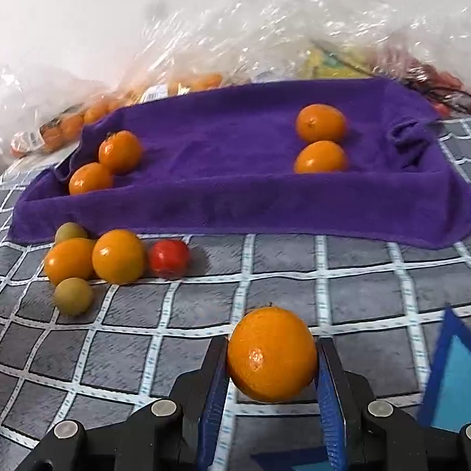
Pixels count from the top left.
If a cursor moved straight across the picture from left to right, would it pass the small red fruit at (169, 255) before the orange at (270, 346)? yes
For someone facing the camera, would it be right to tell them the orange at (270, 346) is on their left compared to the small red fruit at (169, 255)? yes
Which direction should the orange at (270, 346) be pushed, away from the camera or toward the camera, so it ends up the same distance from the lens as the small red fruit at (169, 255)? away from the camera
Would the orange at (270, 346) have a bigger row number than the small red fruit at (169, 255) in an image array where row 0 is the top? yes
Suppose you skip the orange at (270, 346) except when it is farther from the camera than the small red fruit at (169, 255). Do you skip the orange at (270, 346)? yes
